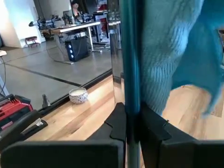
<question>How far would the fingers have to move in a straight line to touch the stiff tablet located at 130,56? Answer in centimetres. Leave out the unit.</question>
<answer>4.4</answer>
